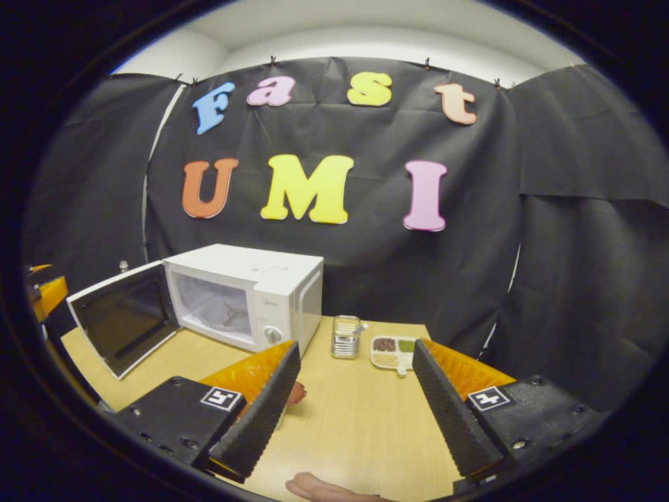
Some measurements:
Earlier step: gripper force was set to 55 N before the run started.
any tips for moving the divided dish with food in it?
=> Keep it level and move it slowly so the contents don't spill or mix between sections.
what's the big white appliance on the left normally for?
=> It's a microwave, normally used for heating or reheating food.
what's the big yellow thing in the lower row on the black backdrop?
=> It's a cut-out letter M.
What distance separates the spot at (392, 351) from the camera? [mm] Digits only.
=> 558
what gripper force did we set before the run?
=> It was set to 55 N.
